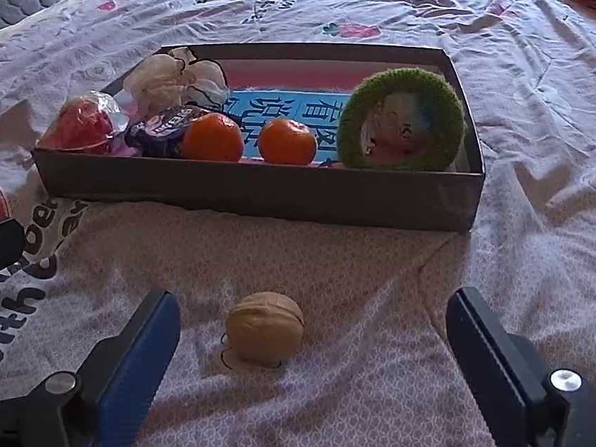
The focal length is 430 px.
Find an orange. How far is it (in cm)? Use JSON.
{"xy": [287, 140], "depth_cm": 26.6}
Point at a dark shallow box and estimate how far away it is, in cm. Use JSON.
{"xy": [419, 200], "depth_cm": 22.9}
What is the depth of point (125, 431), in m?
0.070
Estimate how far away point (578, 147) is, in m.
0.313
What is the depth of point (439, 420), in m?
0.148
